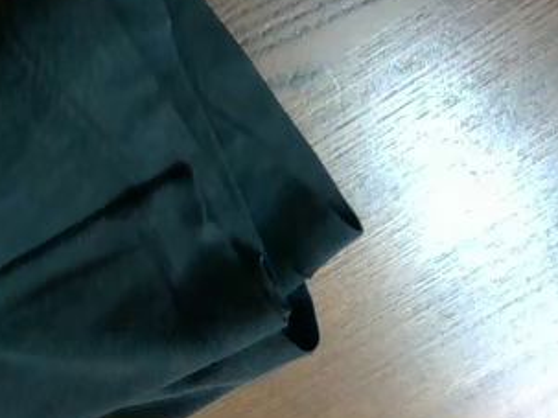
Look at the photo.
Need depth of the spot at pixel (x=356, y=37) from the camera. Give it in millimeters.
Approximately 193 millimeters.

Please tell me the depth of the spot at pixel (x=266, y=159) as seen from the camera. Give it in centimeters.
Depth: 20.1 centimeters.

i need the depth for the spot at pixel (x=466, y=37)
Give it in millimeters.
Approximately 206 millimeters.

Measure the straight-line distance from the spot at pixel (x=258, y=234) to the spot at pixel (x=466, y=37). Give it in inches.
approx 3.7 inches

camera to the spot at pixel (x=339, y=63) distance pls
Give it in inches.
That's 7.7 inches.

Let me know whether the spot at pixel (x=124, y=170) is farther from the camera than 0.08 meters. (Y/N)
Y

